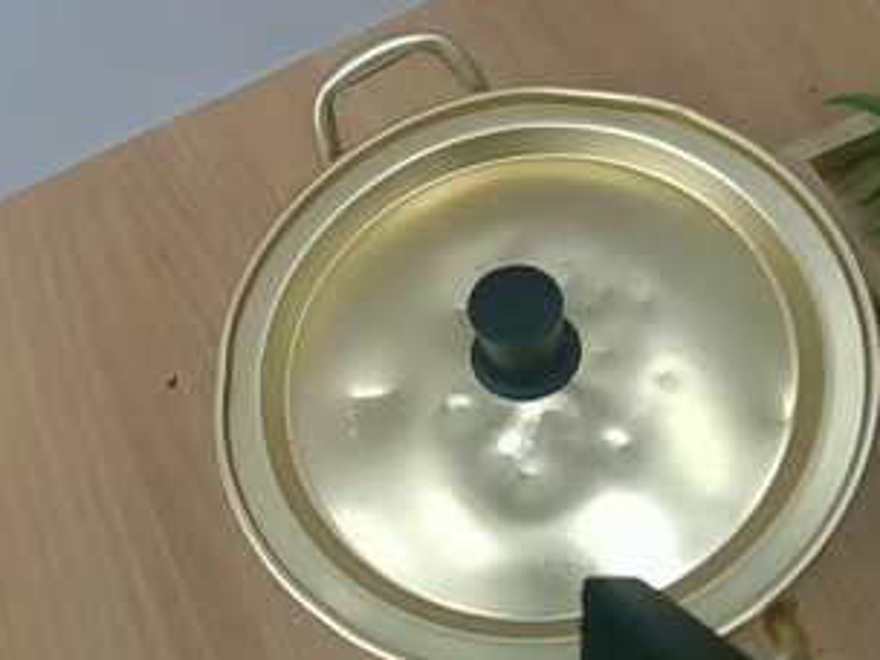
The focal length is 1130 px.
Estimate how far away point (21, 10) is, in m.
0.393
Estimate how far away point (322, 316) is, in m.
0.318
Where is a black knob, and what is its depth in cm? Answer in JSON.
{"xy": [528, 348], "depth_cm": 26.8}
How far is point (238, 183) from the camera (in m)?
0.437
